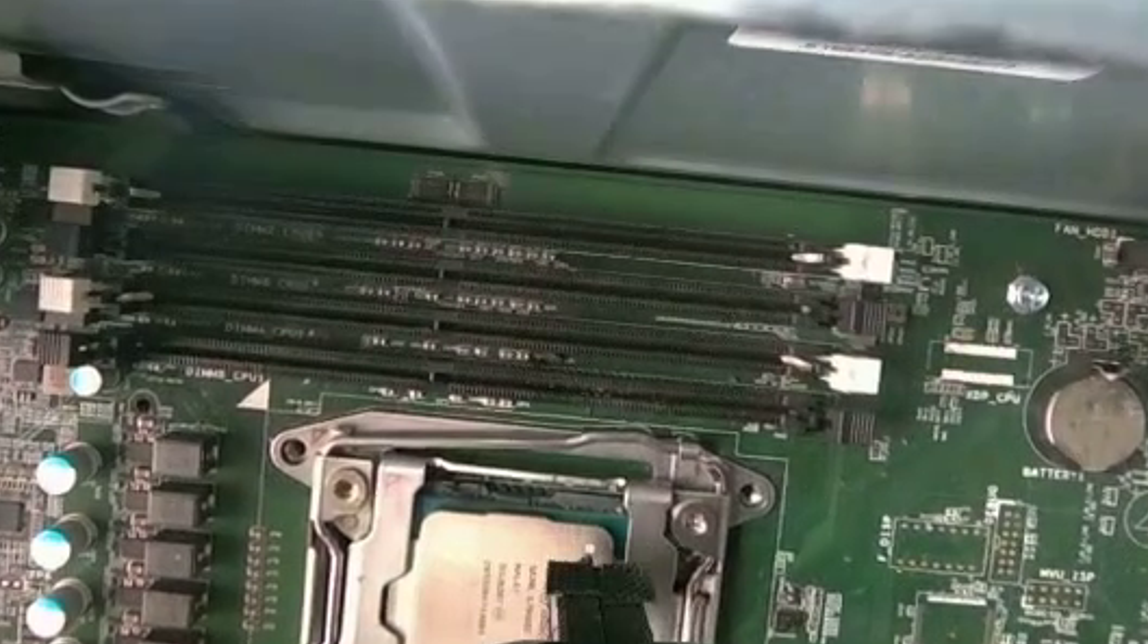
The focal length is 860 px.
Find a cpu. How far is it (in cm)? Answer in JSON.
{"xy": [485, 573], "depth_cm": 17.1}
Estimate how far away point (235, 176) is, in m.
0.18
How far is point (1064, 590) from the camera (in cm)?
18.0
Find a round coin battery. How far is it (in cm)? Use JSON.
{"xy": [1083, 419], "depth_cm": 17.2}
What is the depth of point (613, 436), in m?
0.17
